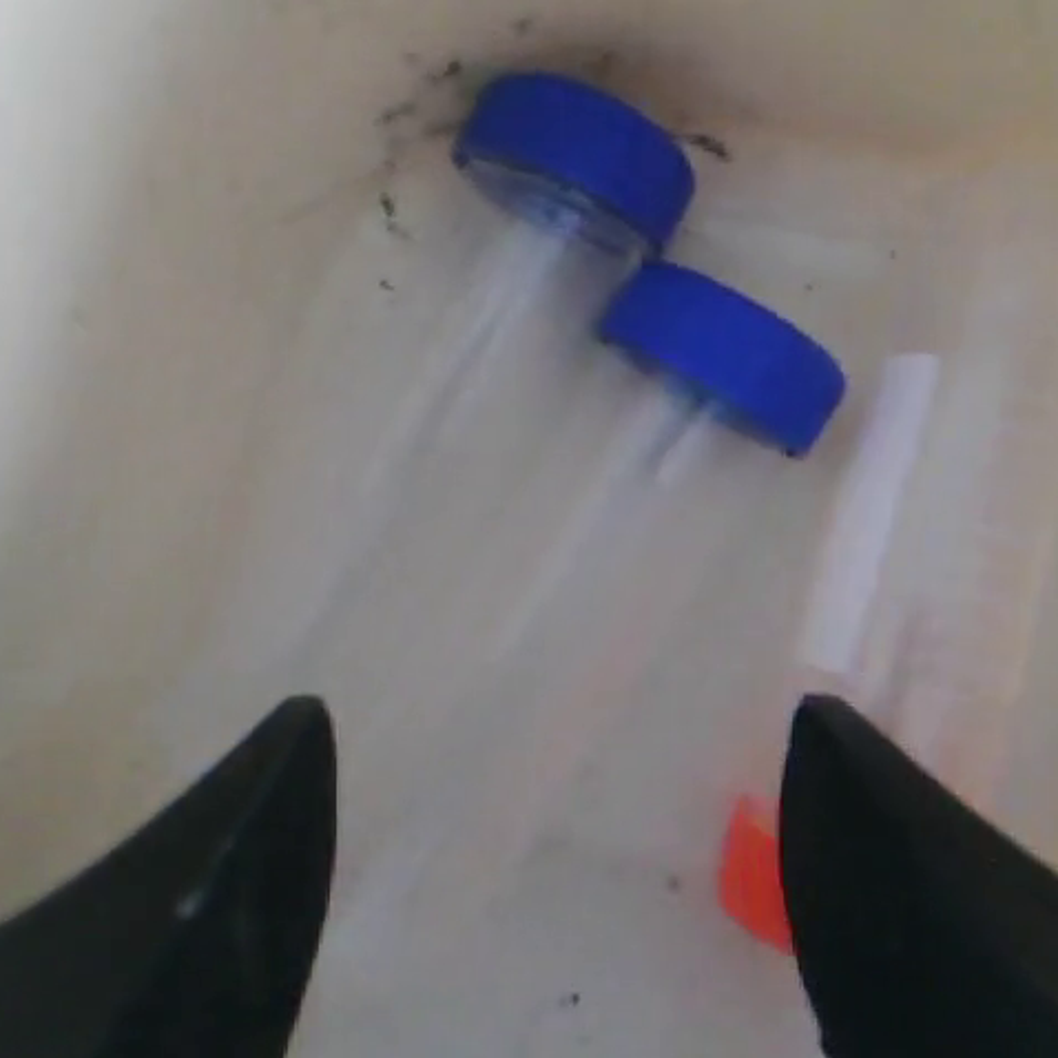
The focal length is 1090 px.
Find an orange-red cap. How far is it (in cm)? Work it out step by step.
Position in the image: (753, 875)
Endpoints: (742, 795), (756, 936)
Size in the image = √((756 - 742)² + (936 - 795)²) = 142 px
True size ≈ 2.0 cm
Distance from the camera = focal length · true size / size in the image = 1090 · 2.0 / 142 = 15.4 cm
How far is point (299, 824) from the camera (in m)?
0.100
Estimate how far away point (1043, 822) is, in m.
0.159
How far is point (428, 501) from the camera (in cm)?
16.9
